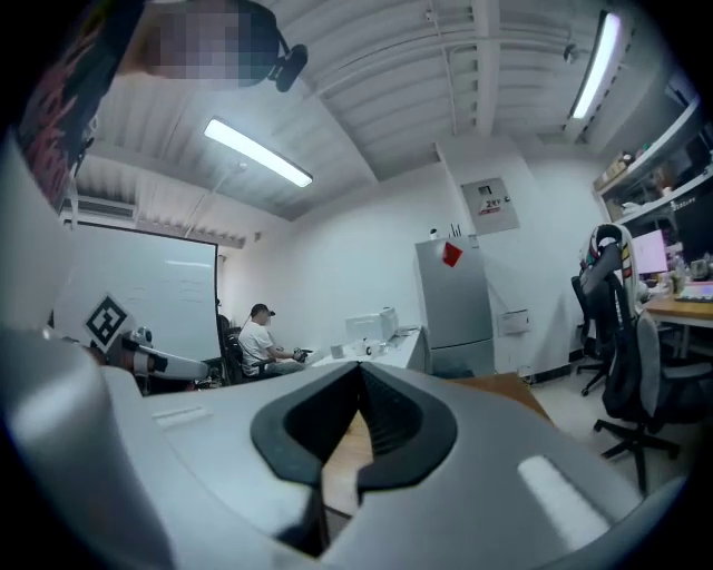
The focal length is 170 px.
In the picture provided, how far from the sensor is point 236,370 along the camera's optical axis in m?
1.362

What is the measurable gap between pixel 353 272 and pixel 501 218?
1.795 m

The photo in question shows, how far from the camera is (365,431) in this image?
0.415m

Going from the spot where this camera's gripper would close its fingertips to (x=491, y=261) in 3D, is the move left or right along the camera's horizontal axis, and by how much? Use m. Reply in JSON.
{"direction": "right", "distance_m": 1.276}

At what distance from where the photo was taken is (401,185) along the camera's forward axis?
1.966 m

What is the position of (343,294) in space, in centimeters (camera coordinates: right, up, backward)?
(-20.7, -17.0, -222.5)

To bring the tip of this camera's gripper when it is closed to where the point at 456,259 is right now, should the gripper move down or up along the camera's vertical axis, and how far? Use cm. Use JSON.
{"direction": "up", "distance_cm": 22.3}

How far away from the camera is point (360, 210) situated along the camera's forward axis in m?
2.205

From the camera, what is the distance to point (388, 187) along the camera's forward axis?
2048mm

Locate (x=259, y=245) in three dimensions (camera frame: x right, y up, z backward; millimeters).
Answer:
(-2108, 767, -3180)

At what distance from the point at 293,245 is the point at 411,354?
2496mm

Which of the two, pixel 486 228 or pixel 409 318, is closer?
pixel 486 228

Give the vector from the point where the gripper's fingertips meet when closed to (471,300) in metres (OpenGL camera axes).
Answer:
(0.870, -0.087, -1.032)

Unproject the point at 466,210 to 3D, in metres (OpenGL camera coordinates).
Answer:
(1.092, 0.724, -1.463)

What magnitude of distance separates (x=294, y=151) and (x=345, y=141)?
2.072 ft

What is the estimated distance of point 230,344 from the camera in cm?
137.2

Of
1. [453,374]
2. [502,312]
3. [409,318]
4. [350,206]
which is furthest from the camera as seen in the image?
[350,206]

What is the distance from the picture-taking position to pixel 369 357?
1.025 metres

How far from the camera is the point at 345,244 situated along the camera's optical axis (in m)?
2.260

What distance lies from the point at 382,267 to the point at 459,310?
105.3 centimetres

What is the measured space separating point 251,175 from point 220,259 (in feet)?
10.526

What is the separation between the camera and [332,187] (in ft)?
7.710

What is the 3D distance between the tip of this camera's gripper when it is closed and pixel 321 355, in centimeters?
250.9

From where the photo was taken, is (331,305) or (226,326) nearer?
(226,326)

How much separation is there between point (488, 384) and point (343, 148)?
2400mm

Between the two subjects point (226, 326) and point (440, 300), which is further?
point (226, 326)

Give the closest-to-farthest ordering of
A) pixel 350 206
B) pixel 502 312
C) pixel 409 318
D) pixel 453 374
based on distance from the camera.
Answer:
pixel 453 374 < pixel 502 312 < pixel 409 318 < pixel 350 206
